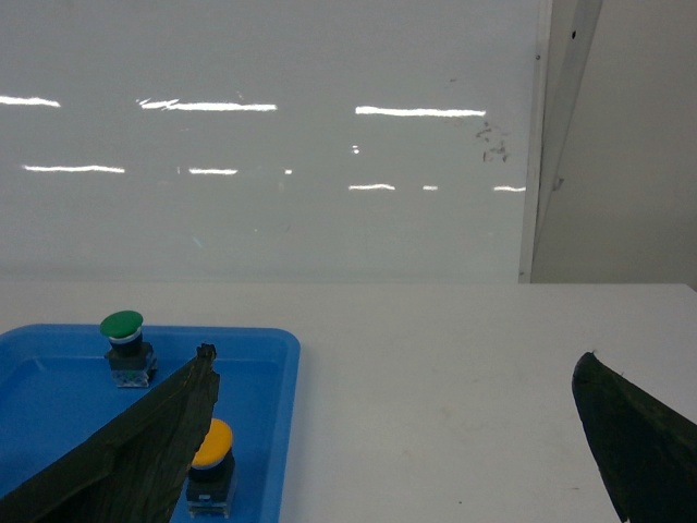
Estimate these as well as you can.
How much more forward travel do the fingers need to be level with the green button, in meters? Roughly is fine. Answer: Along the gripper's pointing direction, the green button lies ahead of the fingertips by 0.25 metres.
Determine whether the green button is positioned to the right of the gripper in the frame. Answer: No.
